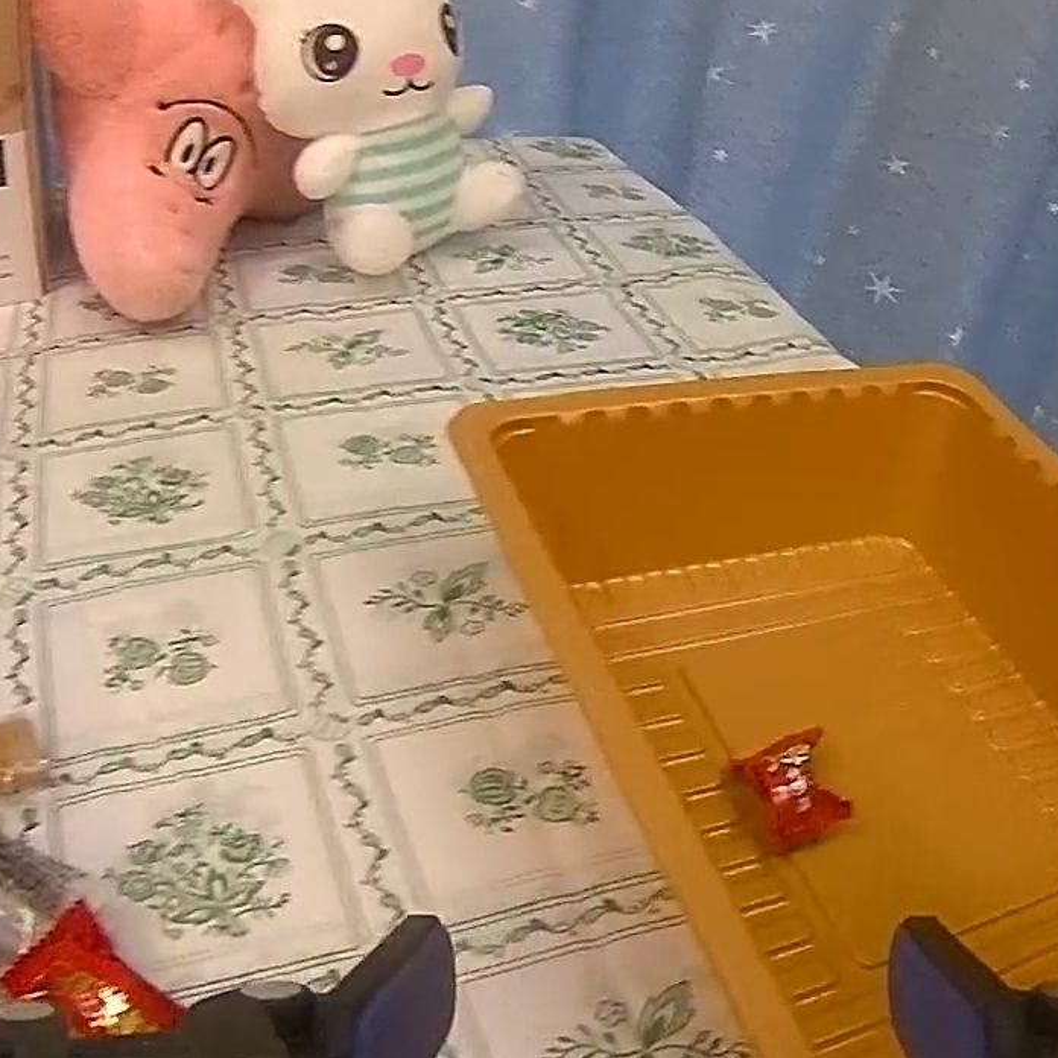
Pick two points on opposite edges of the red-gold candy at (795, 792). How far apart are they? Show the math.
Real size ≈ 3.1 cm
Endpoints: (774, 741), (814, 838)
Size in the image = √((814 - 774)² + (838 - 741)²) = 105 px
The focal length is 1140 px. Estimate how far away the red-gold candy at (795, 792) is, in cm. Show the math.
Depth = focal length · real size / size in the image = 1140 · 3.1 / 105 = 33.7 cm
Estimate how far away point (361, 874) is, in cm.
30.2
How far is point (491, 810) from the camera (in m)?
0.327
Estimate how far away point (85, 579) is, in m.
0.361
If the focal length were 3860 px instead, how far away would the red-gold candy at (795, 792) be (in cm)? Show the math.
Depth = focal length · real size / size in the image = 3860 · 3.1 / 105 = 114.0 cm
